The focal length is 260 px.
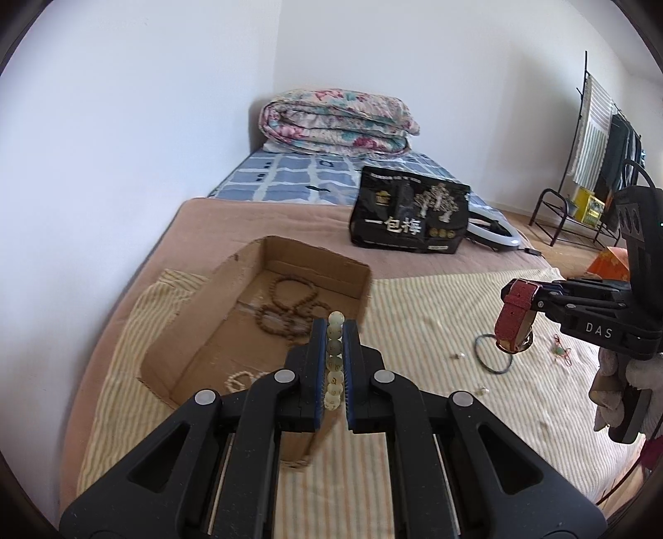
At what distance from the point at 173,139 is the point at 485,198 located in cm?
213.2

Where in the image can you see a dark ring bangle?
(493, 359)

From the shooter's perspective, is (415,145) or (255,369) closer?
(255,369)

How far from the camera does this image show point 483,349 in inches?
12.09

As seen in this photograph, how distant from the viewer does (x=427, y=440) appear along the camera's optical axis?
0.148ft

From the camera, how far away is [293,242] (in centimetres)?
35.3

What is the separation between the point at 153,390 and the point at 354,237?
0.413 meters

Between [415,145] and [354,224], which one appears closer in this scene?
[354,224]

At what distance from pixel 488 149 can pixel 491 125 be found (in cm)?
19.7

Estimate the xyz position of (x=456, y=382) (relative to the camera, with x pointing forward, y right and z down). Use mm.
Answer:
(265, 154, 149)

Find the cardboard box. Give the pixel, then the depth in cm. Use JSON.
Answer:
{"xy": [199, 332], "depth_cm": 25.5}

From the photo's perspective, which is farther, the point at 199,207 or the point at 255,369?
the point at 199,207

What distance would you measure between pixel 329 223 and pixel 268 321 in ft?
0.975

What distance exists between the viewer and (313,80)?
1276mm

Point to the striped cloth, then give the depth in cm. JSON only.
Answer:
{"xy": [414, 299], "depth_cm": 38.2}

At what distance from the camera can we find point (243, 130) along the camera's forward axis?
916mm

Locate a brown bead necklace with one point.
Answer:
(286, 307)

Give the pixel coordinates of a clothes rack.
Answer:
(597, 145)

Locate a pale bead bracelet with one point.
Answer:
(335, 361)

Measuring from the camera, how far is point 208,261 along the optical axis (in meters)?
0.397

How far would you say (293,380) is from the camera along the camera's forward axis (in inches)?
2.74

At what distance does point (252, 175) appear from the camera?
2.715 ft

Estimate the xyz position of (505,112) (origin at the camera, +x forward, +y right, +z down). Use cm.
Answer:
(135.7, 131.0, -113.2)
